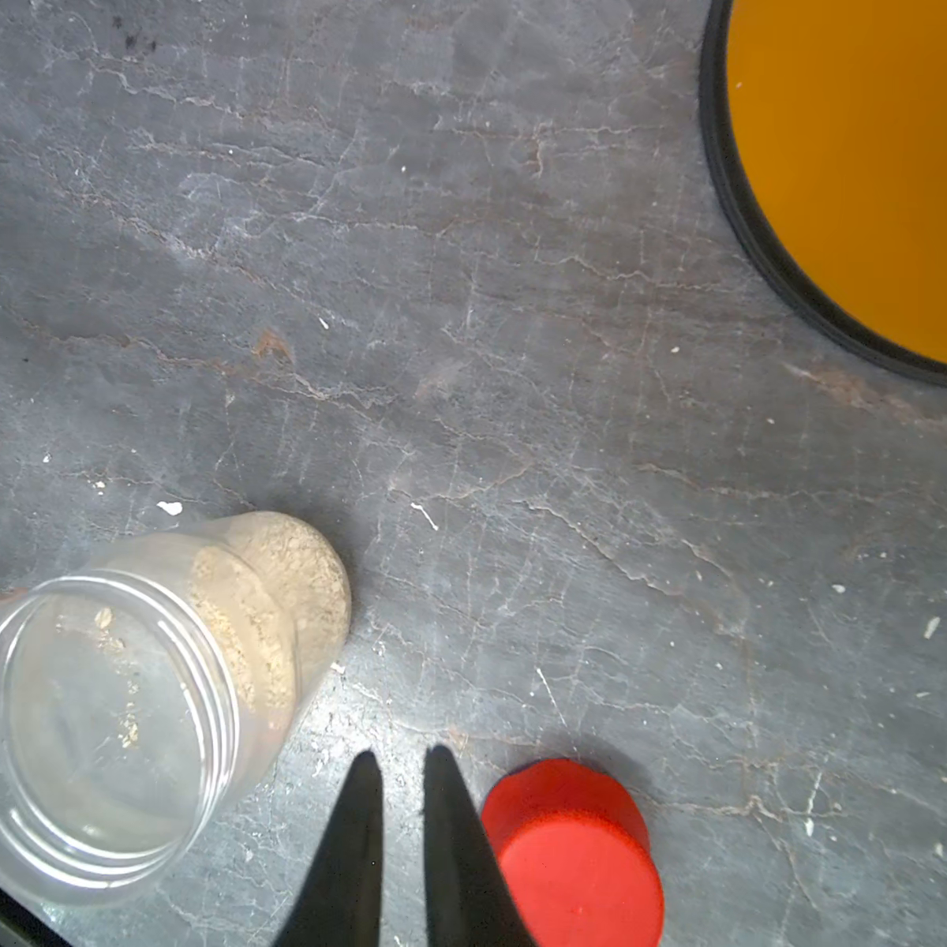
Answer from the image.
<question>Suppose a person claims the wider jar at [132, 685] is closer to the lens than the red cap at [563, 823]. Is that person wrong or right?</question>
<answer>right</answer>
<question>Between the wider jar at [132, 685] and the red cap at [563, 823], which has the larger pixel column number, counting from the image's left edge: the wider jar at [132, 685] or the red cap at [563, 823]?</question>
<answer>the red cap</answer>
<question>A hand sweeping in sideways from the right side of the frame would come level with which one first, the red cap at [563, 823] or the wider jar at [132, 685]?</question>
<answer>the red cap</answer>
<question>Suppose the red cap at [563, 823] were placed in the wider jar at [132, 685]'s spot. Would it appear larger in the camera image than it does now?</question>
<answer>yes</answer>
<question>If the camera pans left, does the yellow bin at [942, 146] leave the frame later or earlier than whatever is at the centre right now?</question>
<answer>earlier</answer>
